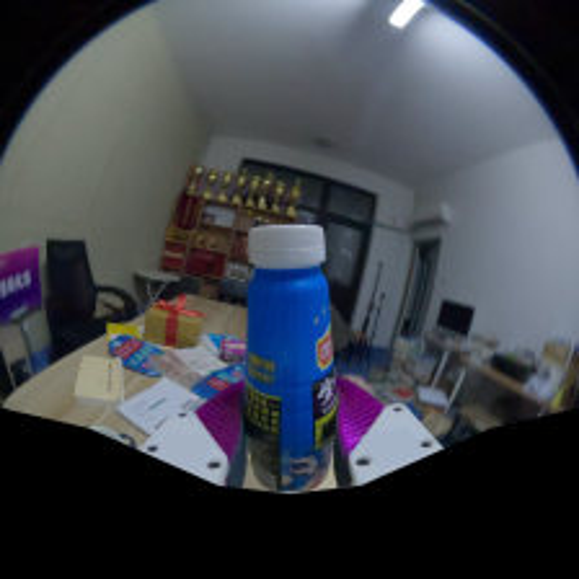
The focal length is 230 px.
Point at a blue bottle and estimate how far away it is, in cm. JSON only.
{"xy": [288, 350], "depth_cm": 8.6}
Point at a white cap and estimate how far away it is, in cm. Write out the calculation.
Position in the image: (285, 249)
Opposite edges: (286, 226), (286, 267)
Size in pixels = 267 - 226 = 41 px
True size ~ 1.6 cm
Depth = focal length * true size / size in pixels = 230 * 1.6 / 41 = 9.0 cm
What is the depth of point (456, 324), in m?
1.958
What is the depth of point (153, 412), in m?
0.343
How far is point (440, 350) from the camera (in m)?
2.196
